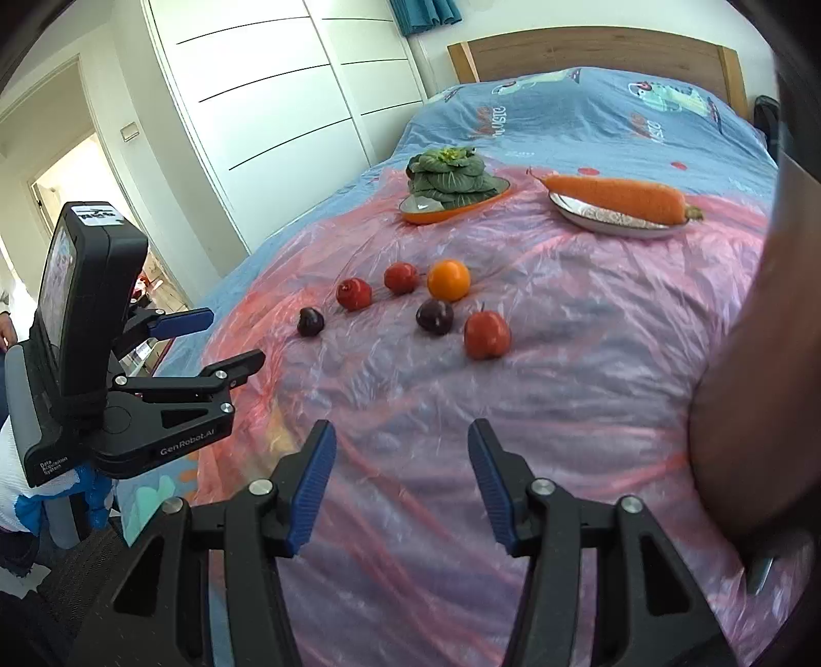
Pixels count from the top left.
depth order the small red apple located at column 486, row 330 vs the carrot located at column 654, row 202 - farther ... The carrot.
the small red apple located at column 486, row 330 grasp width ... 3.2 centimetres.
